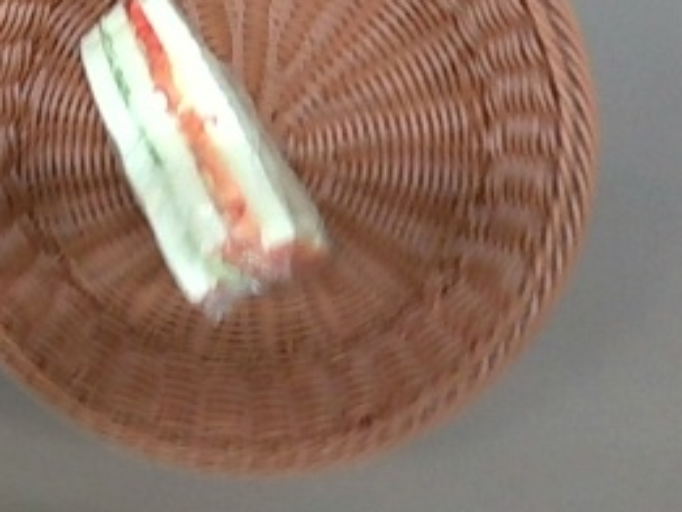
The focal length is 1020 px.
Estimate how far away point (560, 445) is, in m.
0.52
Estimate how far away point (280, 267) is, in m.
0.38
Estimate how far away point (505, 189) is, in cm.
46.3
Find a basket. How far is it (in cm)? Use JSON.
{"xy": [445, 90], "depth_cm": 46.5}
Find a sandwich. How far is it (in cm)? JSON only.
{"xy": [194, 144], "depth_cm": 39.5}
